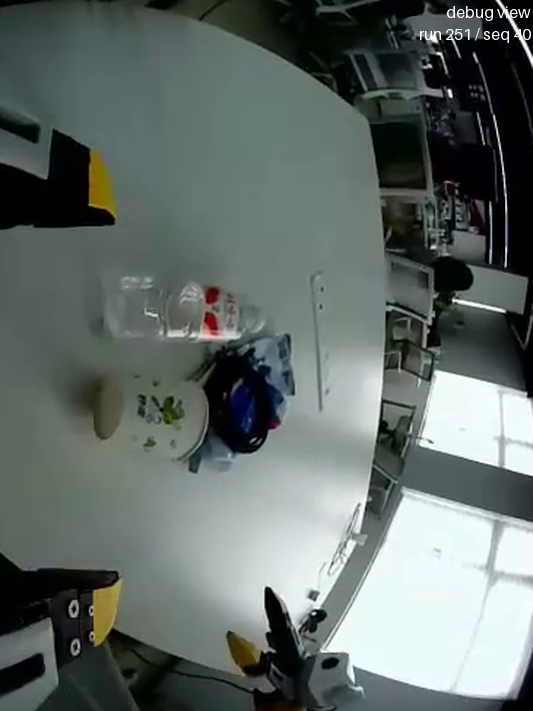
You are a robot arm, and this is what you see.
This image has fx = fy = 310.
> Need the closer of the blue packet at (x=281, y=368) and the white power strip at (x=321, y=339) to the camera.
Going with the blue packet.
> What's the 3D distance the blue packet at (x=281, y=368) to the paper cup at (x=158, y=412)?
I get 25.8 cm.
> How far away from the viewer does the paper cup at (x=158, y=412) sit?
22.8 cm, roughly.
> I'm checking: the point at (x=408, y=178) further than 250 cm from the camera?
Nope
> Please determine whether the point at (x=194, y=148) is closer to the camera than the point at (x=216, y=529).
Yep
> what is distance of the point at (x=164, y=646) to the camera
It's 32.1 cm away.
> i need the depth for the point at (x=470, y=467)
It's about 263.9 cm away.
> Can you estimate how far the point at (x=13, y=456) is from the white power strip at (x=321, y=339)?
Approximately 55.5 cm.
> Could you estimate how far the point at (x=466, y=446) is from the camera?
Its depth is about 298.8 cm.
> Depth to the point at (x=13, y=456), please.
Roughly 16.9 cm.
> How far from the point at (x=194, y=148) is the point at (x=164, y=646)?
I get 72.1 cm.
